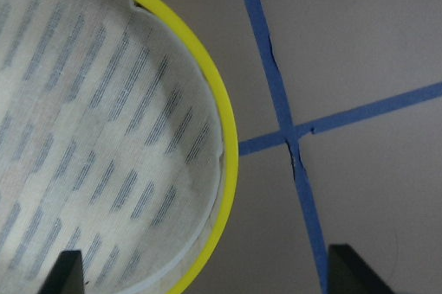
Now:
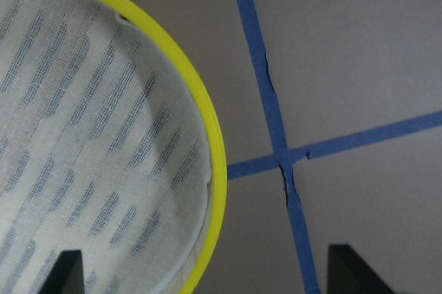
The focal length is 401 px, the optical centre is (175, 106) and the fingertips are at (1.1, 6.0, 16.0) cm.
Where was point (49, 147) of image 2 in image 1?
[72, 130]
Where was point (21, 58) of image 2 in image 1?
[43, 47]
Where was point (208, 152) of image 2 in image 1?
[219, 128]
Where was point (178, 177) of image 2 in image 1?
[192, 153]
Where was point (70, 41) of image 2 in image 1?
[88, 30]
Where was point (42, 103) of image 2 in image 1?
[63, 89]
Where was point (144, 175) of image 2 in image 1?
[160, 153]
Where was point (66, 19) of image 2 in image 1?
[83, 9]
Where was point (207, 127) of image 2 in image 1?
[218, 105]
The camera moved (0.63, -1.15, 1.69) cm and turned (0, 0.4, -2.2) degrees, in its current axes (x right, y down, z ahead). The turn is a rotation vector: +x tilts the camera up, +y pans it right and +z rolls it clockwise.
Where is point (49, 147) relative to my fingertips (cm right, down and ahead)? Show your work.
Same point in image 1: (72, 130)
Lens distortion: small
With the camera's turn undone = (72, 130) rotated by (0, -0.4, 2.2) degrees = (68, 126)
Disparity in y = 126 − 147 = -21 px
Pixels from centre = 126 − 106 = 20 px
Depth = (focal length × move down − pixels from centre × move ahead) ÷ disparity = (401 × (-1.15) − 20 × 1.69) ÷ (-21) = (-461.15 − 33.8) ÷ (-21) = -494.95 ÷ (-21) = 23.6 cm
Right of the camera = (x − centre x) × depth ÷ focal length = (49 − 175) × 23.6 ÷ 401 = -7.4 cm
Down from the camera = (y − centre y) × depth ÷ focal length = (147 − 106) × 23.6 ÷ 401 = 2.4 cm
Offset = (right, down, depth) − fingertips = (-7.4, 2.4, 23.6) − (1.1, 6.0, 16.0) = (-8.5, -3.6, 7.6) cm
Between the fingers? no
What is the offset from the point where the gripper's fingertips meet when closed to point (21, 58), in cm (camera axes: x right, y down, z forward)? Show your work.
Same point in image 1: (43, 47)
Lens distortion: small
With the camera's turn undone = (43, 47) rotated by (0, -0.4, 2.2) degrees = (42, 42)
Disparity in x = 42 − 21 = 21 px
Pixels from centre = 42 − 175 = -133 px
Depth = (focal length × move right − pixels from centre × move ahead) ÷ disparity = (401 × 0.63 − (-133) × 1.69) ÷ 21 = (252.63 − (-224.77)) ÷ 21 = 477.4 ÷ 21 = 22.7 cm
Right of the camera = (x − centre x) × depth ÷ focal length = (21 − 175) × 22.7 ÷ 401 = -8.7 cm
Down from the camera = (y − centre y) × depth ÷ focal length = (58 − 106) × 22.7 ÷ 401 = -2.7 cm
Offset = (right, down, depth) − fingertips = (-8.7, -2.7, 22.7) − (1.1, 6.0, 16.0) = (-9.8, -8.7, 6.7) cm
Between the fingers? no
